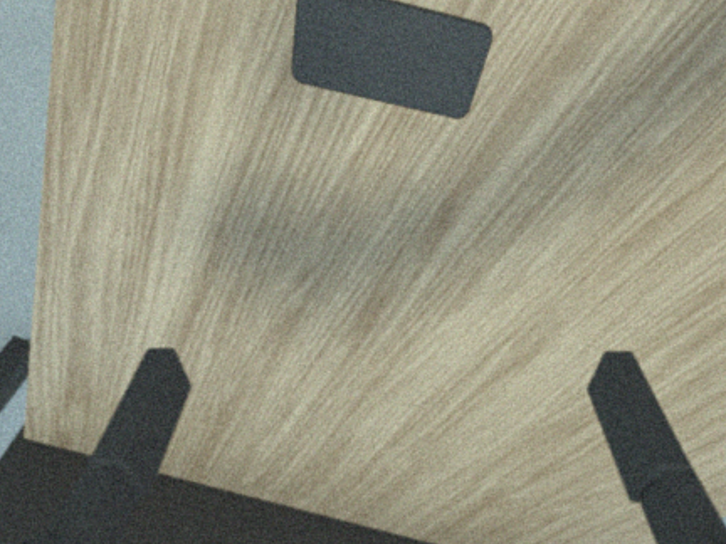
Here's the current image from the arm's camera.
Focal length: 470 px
Determine the left-right offset of the point at <557, 188> from the fingertips. (Unit: millimeters)
Answer:
Right 153 mm
How far would the fingers have to move in a straight line to touch the phone at <387, 49>? (Unit: millimeters)
Answer:
Roughly 299 mm
How far off is the point at <94, 66> from the hand's fingertips? (Unit: millimeters)
Answer:
Roughly 385 mm
Identify whether the point at <518, 328> is left or right of the gripper in the image.
Answer:
Right
How much does the wrist need to advance for the fingertips to be even with the point at <518, 328>? (Unit: millimeters)
Answer:
Roughly 302 mm
